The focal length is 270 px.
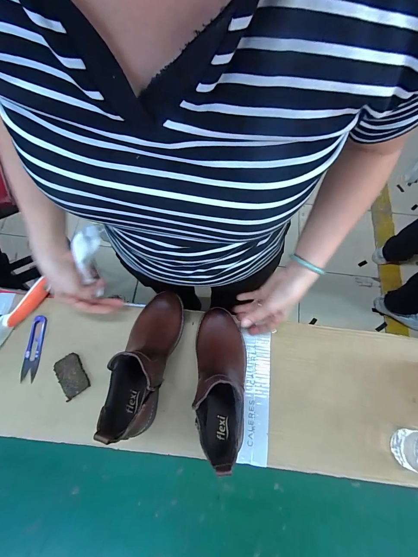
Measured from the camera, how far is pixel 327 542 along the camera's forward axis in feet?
1.445

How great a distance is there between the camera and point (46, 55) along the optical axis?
164mm

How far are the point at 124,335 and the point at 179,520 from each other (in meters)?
0.321

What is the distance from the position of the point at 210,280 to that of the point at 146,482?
1.176 ft

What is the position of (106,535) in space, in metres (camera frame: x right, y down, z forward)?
(-0.164, 0.411, 0.438)

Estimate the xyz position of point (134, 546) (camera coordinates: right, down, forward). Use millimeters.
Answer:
(-116, 420, 428)

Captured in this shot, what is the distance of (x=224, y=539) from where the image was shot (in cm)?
44.2

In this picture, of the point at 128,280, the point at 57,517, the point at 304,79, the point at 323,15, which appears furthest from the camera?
the point at 128,280

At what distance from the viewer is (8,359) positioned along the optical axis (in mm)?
516

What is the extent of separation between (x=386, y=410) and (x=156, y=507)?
423 mm

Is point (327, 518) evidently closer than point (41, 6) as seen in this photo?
No

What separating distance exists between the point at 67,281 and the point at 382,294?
1378 millimetres

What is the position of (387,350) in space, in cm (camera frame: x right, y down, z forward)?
(34.3, 13.9, 52.5)

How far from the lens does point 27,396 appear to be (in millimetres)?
510

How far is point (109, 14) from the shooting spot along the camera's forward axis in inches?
5.67

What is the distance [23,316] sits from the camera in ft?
1.725

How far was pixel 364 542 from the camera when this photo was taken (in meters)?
0.438

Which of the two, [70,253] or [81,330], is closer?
[70,253]

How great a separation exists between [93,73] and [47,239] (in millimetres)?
328

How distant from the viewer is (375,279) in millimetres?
1363

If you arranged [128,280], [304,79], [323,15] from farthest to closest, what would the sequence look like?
[128,280], [304,79], [323,15]

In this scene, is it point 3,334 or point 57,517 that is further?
point 3,334

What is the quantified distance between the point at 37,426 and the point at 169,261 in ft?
1.354
